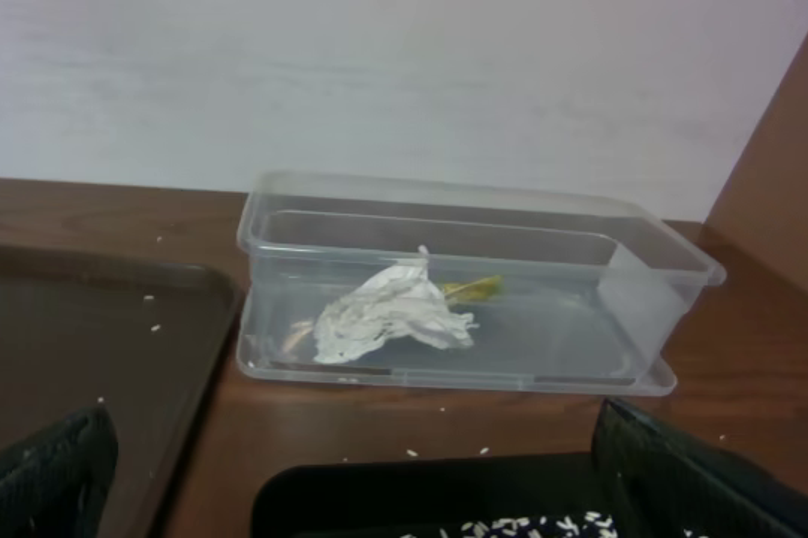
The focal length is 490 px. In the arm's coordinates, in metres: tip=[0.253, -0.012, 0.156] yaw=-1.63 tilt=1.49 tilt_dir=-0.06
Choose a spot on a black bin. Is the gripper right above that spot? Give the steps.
Black bin: pixel (379, 501)
Going straight down, the gripper lands: below the image
Offset right in the image ≈ 0.027 m
Offset up in the image ≈ 0.089 m
Image right, in the arm's axes = (cos(yaw), sin(yaw)) = (cos(-1.63), sin(-1.63)) = (-0.059, -0.998)
Image up, in the arm's axes = (-sin(yaw), cos(yaw)) = (0.998, -0.059)
Move = offset right * image right + offset up * image up = 0.027 * (-0.059, -0.998) + 0.089 * (0.998, -0.059) = (0.087, -0.032) m
Goal = tip + move = (0.253, -0.012) + (0.087, -0.032) = (0.340, -0.044) m
Length of the move = sqrt(0.087^2 + (-0.032)^2) = 0.093 m
Lined up (within 0.02 m)? 0.093 >= 0.02, so no
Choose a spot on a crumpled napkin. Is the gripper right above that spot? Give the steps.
Crumpled napkin: pixel (386, 316)
Going straight down, the gripper lands: below the image
Offset right in the image ≈ 0.035 m
Offset up in the image ≈ 0.206 m
Image right, in the arm's axes = (cos(yaw), sin(yaw)) = (cos(-1.63), sin(-1.63)) = (-0.059, -0.998)
Image up, in the arm's axes = (-sin(yaw), cos(yaw)) = (0.998, -0.059)
Move = offset right * image right + offset up * image up = 0.035 * (-0.059, -0.998) + 0.206 * (0.998, -0.059) = (0.204, -0.047) m
Goal = tip + move = (0.253, -0.012) + (0.204, -0.047) = (0.457, -0.059) m
Length of the move = sqrt(0.204^2 + (-0.047)^2) = 0.209 m
Lined up (within 0.02 m)? 0.209 >= 0.02, so no
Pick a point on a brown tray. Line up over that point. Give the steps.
Brown tray: pixel (21, 344)
Going straight down, the gripper lands: below the image
Offset right in the image ≈ -0.218 m
Offset up in the image ≈ 0.201 m
Image right, in the arm's axes = (cos(yaw), sin(yaw)) = (cos(-1.63), sin(-1.63)) = (-0.059, -0.998)
Image up, in the arm's axes = (-sin(yaw), cos(yaw)) = (0.998, -0.059)
Move = offset right * image right + offset up * image up = -0.218 * (-0.059, -0.998) + 0.201 * (0.998, -0.059) = (0.213, 0.206) m
Goal = tip + move = (0.253, -0.012) + (0.213, 0.206) = (0.466, 0.194) m
Length of the move = sqrt(0.213^2 + 0.206^2) = 0.296 m
Lined up already (within 0.02 m)? 0.296 >= 0.02, so no
